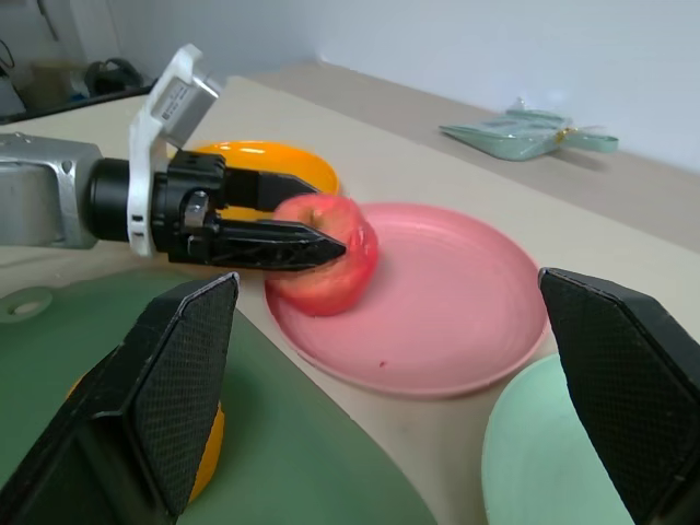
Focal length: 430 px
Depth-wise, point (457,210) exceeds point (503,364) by 16.2 cm.
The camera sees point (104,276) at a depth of 32.5 cm.
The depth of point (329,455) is 21.4 cm.
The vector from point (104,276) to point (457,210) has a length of 30.7 cm.
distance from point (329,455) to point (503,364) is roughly 11.1 cm
